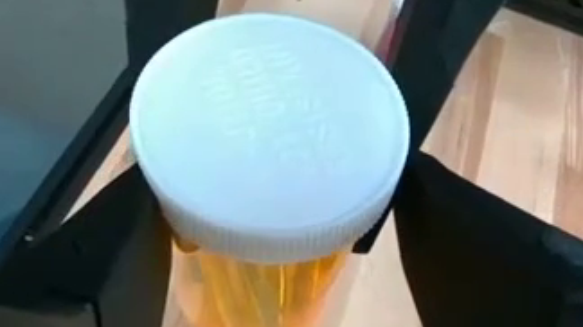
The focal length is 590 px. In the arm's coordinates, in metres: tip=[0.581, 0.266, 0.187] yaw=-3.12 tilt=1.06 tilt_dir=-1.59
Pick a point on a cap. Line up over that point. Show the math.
Cap: at (270, 119)
Spot straight below the gripper: (297, 185)
Gap right in the picture ≈ -0.008 m
Gap up in the picture ≈ -0.002 m
Picture right, in the arm's axes = (cos(yaw), sin(yaw)) = (cos(-3.12), sin(-3.12)) = (-1.000, -0.022)
Picture up, in the arm's axes = (-sin(yaw), cos(yaw)) = (0.022, -1.000)
Move = gap right × picture right + gap up × picture up = -0.008 × (-1.000, -0.022) + (-0.002) × (0.022, -1.000) = (0.008, 0.002) m
New position = tip + move = (0.581, 0.266) + (0.008, 0.002) = (0.589, 0.268) m
Length of the move = √(0.008² + 0.002²) = 0.008 m
Lined up before moving (within 0.02 m)? 0.008 < 0.02, so yes
